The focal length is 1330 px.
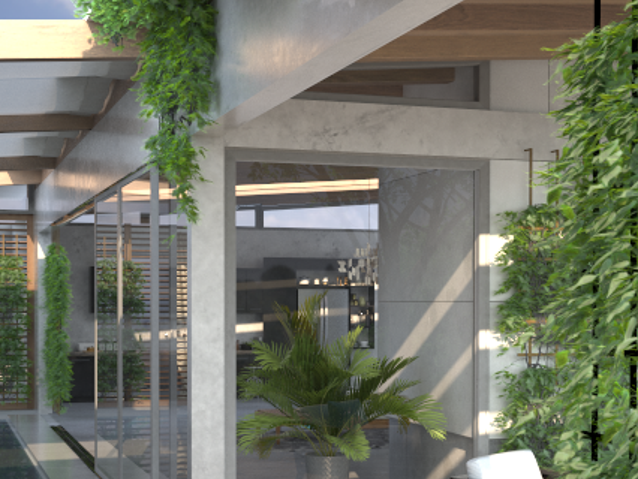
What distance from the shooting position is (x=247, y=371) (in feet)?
27.9

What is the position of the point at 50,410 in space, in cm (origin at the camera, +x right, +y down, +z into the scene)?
(-407, 262, 2045)

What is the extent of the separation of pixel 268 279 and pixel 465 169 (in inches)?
60.9

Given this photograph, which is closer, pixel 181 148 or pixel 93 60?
pixel 181 148

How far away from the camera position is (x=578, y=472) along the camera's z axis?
3.39 m

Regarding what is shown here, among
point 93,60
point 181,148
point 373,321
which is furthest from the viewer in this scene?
point 93,60

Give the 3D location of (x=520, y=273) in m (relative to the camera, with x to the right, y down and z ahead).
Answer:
(1.35, 0.22, 8.82)

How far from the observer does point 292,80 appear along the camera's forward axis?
6.27 meters

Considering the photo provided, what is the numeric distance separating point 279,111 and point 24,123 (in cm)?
566

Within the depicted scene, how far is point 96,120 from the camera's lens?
1342cm

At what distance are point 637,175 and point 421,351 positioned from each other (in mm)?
5730

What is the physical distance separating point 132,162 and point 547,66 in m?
3.55

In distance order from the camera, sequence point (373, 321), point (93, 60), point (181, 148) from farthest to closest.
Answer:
1. point (93, 60)
2. point (373, 321)
3. point (181, 148)

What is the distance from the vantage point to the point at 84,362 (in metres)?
22.6

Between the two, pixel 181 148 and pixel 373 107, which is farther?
pixel 373 107

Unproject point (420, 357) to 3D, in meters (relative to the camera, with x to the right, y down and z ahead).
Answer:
(0.68, 0.79, 8.83)

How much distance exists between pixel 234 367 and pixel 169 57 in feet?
6.43

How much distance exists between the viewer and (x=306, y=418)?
8.59 m

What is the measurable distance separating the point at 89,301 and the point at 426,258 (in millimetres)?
15043

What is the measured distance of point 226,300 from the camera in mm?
8449

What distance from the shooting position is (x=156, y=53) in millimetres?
8527

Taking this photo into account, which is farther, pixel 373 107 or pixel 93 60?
pixel 93 60

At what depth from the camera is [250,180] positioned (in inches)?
337
